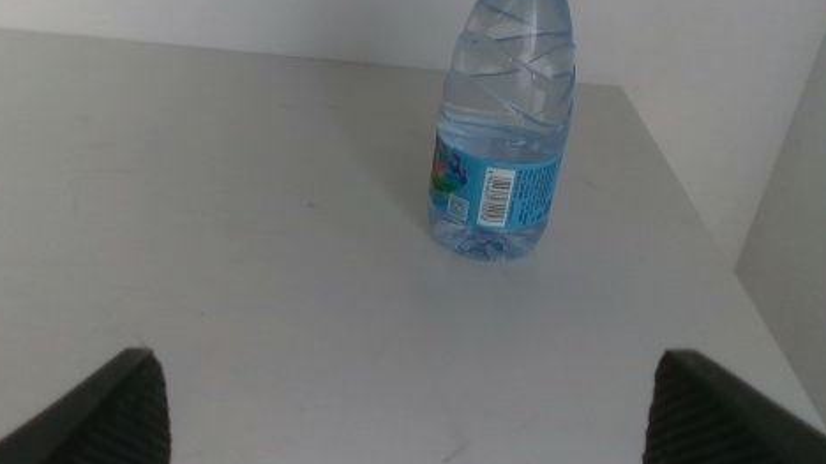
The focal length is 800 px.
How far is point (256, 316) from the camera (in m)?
0.370
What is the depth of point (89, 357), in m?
0.339
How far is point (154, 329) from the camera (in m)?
0.357
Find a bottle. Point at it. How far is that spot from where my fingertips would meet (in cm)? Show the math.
Where the fingertips would meet: pixel (414, 399), depth ≈ 11.9 cm
Bottle: pixel (509, 80), depth ≈ 37.4 cm
Forward = object depth - fingertip depth = 37.4 - 11.9 = 25.5 cm
Right of the fingertips ≈ 5.8 cm
Down from the fingertips ≈ -8.2 cm
Distance = √(forward² + right² + down²) = √(25.5² + 5.8² + (-8.2)²) = 27.4 cm
